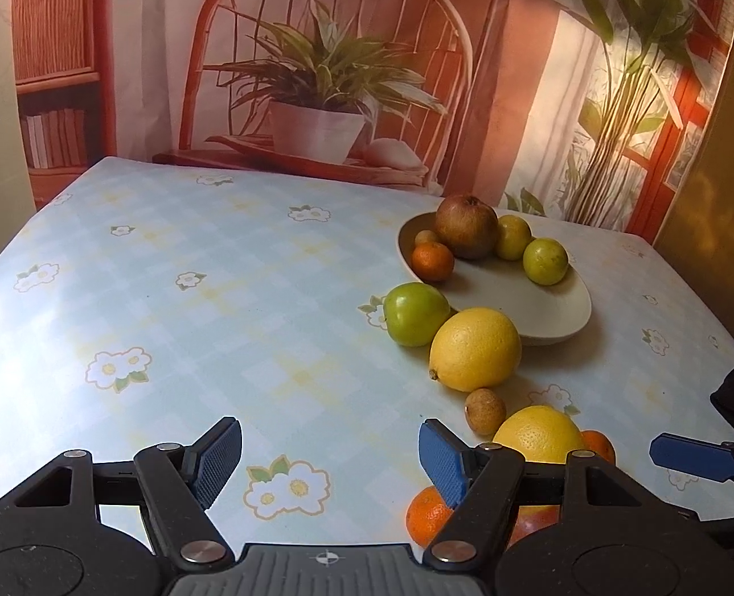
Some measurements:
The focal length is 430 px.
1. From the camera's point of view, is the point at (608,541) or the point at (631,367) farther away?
the point at (631,367)
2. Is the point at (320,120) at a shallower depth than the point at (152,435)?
no
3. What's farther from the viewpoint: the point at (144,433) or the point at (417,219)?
the point at (417,219)
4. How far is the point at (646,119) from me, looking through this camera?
about 59 cm
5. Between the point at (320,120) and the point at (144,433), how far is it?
about 51 cm
